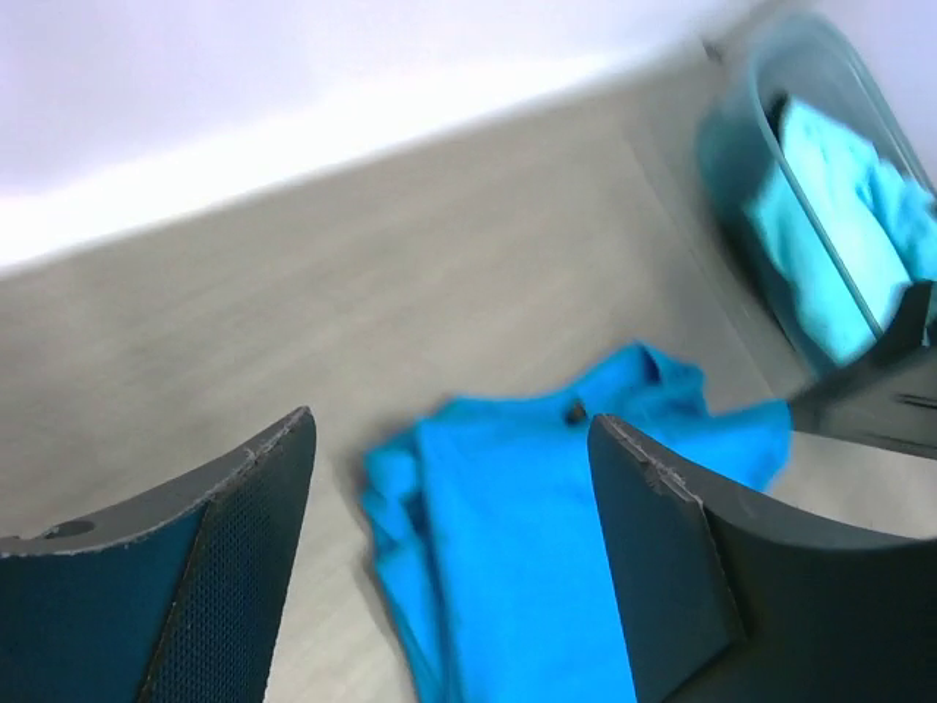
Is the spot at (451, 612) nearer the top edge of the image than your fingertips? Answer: no
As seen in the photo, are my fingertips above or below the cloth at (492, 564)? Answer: above
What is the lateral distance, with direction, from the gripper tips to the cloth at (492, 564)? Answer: 0.5 inches right
